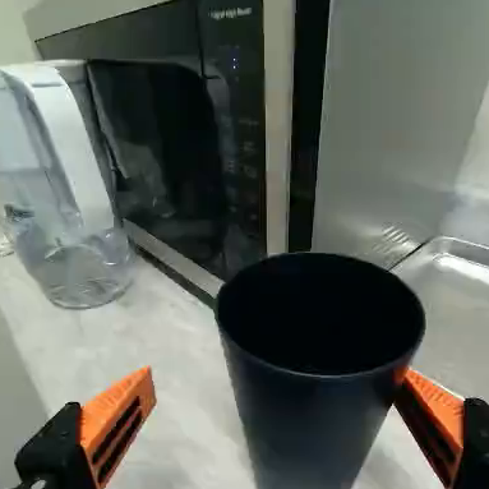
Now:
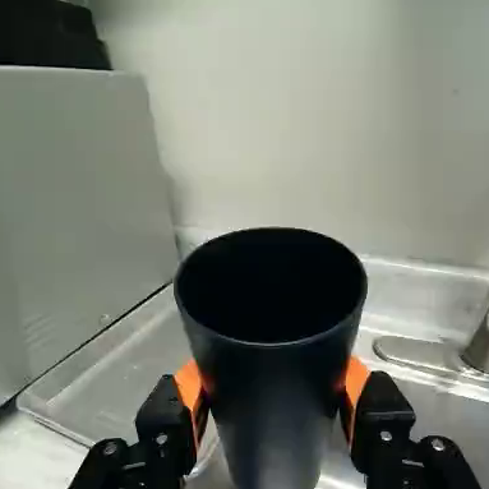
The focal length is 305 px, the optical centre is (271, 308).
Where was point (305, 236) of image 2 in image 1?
moved
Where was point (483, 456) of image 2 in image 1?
out of view
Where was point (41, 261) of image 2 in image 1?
[389, 187]
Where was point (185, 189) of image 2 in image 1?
[475, 138]
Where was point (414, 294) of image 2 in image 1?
out of view
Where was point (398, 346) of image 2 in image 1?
out of view
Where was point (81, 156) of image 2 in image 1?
[450, 77]
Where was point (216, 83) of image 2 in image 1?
out of view
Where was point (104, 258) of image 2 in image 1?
[413, 198]
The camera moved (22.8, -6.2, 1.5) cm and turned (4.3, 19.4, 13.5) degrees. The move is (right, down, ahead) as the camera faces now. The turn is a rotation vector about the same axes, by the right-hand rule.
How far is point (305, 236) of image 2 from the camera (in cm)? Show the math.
In image 1: it moved, so can't triangulate
Estimated depth ≈ 14.9 cm
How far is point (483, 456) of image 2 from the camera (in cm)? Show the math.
In image 1: out of view, so can't triangulate
Estimated depth ≈ 38.2 cm
